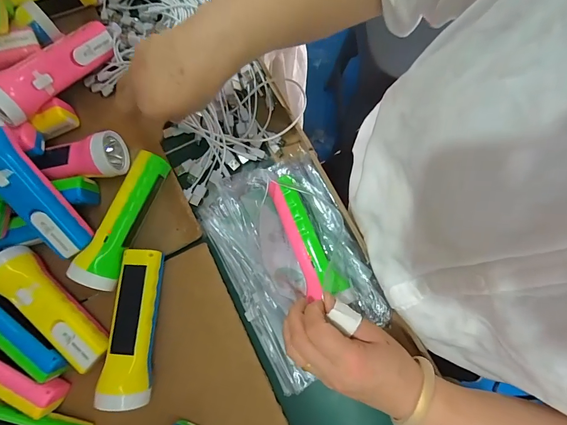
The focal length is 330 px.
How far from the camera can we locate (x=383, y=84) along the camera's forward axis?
0.777 metres

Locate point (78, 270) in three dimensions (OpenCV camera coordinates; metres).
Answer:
(-0.222, 0.063, 0.356)

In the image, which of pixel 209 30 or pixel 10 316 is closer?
pixel 209 30

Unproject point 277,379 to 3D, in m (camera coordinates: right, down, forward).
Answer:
(-0.007, 0.194, 0.383)

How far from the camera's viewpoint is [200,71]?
288 millimetres

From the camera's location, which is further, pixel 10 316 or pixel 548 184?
pixel 10 316

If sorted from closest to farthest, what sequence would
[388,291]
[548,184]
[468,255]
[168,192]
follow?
[548,184] < [468,255] < [388,291] < [168,192]

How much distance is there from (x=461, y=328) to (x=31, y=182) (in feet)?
1.501

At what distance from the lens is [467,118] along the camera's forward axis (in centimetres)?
22.6

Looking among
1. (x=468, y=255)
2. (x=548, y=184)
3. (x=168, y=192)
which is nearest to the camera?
(x=548, y=184)

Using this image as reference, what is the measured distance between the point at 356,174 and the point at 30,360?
0.423m

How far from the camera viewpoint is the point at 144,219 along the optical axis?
0.407 m

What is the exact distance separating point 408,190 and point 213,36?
22.3 cm

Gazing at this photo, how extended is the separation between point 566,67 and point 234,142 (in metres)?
0.333

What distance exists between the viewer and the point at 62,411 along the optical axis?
37.5 cm

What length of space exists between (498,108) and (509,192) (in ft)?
0.177

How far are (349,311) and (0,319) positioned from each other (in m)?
0.380

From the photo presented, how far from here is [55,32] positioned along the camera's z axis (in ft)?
1.406

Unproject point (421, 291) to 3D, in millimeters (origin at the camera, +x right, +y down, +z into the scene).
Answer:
(136, 77, 323)

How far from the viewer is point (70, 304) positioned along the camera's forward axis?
0.370m

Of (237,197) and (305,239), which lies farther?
(237,197)

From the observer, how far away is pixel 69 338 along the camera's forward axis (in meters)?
0.359

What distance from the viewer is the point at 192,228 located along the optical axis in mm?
410
